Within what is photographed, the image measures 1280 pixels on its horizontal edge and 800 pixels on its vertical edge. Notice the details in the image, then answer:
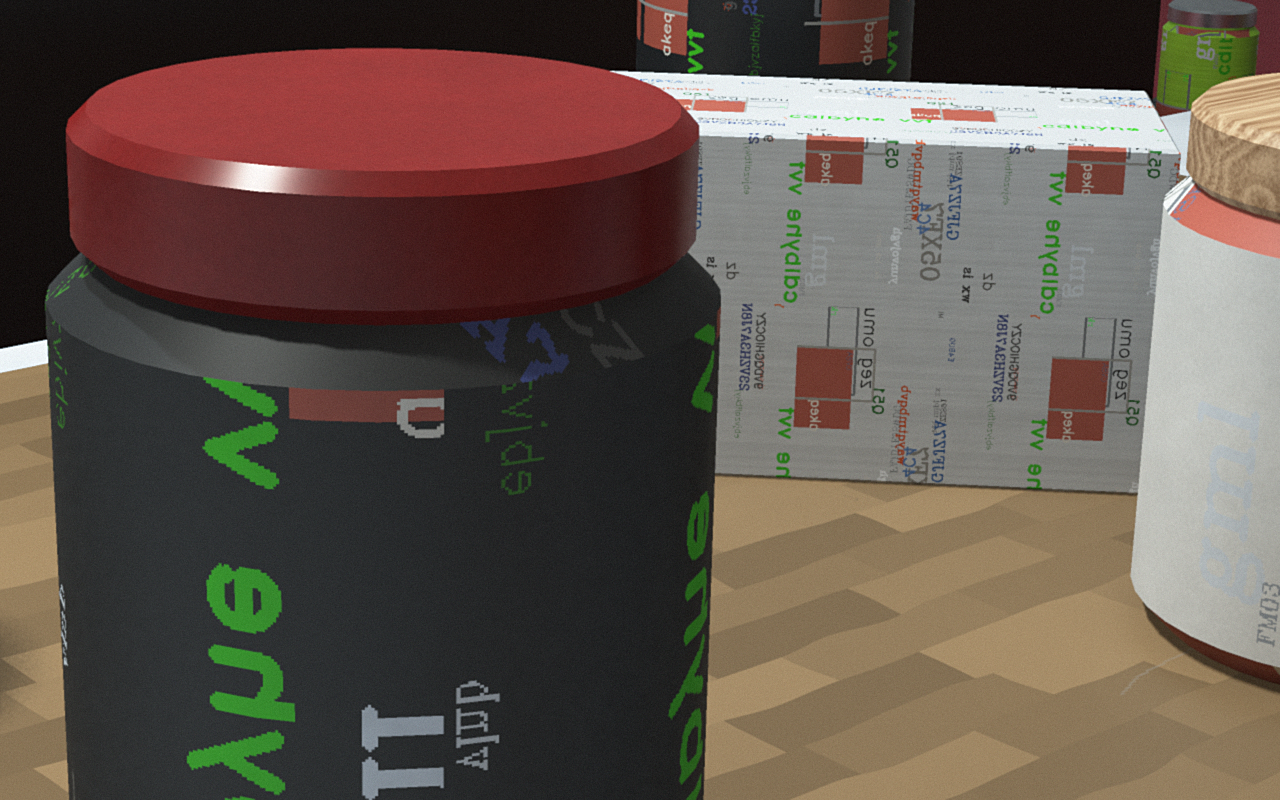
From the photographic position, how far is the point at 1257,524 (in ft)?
1.531

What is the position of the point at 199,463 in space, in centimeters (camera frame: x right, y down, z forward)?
(-4.2, 0.6, 25.2)

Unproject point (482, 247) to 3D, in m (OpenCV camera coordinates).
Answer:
(-0.015, -0.014, 0.248)

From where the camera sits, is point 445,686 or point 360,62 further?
point 360,62

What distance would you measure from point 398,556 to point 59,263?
790mm

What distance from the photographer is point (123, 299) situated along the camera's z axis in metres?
0.260

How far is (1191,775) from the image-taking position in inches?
17.40

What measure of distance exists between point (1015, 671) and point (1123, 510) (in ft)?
0.305

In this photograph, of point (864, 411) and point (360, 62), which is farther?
point (864, 411)

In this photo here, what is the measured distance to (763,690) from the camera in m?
0.470

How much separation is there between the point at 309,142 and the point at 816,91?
1.155ft

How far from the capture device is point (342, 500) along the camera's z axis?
0.821 ft

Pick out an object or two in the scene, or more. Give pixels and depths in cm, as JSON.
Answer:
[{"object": "box", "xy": [930, 278], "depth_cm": 56.0}]

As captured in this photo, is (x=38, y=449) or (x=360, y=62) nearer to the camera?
(x=360, y=62)

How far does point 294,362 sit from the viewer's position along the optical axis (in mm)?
248

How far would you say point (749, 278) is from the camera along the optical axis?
56.3 centimetres

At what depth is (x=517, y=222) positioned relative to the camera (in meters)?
0.248

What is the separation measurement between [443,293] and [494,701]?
0.137ft
